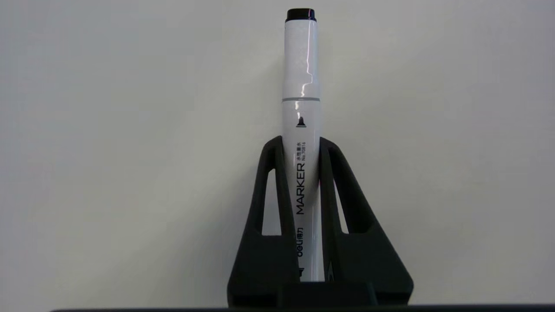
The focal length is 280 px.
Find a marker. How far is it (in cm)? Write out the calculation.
Pixel: (301, 86)
Edge pixels: (283, 145), (318, 144)
Size in the image = √((318 - 283)² + (145 - 144)²) = 35 px
True size ≈ 1.5 cm
Distance from the camera = focal length · true size / size in the image = 280 · 1.5 / 35 = 12.0 cm
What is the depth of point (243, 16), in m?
0.151
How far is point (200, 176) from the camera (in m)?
0.151
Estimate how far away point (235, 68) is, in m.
0.151
